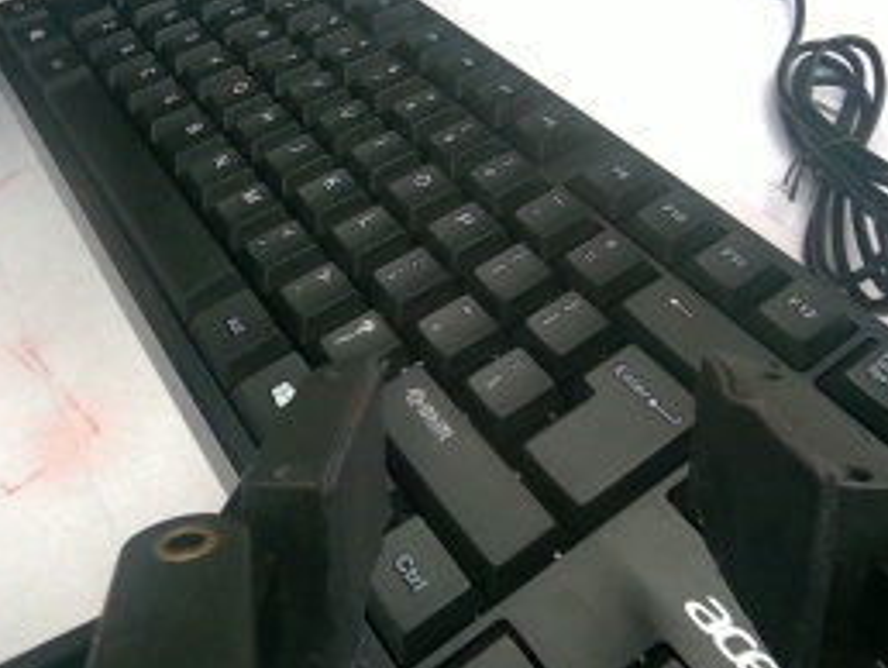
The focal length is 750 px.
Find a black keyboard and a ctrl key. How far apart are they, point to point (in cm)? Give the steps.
Black keyboard: at (349, 194), depth ≈ 19.0 cm
Ctrl key: at (421, 604), depth ≈ 12.7 cm
Difference in the image plane ≈ 8.7 cm
Depth difference = 19.0 - 12.7 = 6.3 cm
Straight-line distance = sqrt(difference in the image plane^2 + depth difference^2) = sqrt(8.7^2 + 6.3^2) = 10.7 cm
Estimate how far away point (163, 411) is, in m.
0.178
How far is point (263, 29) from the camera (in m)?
0.240
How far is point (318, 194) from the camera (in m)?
0.190
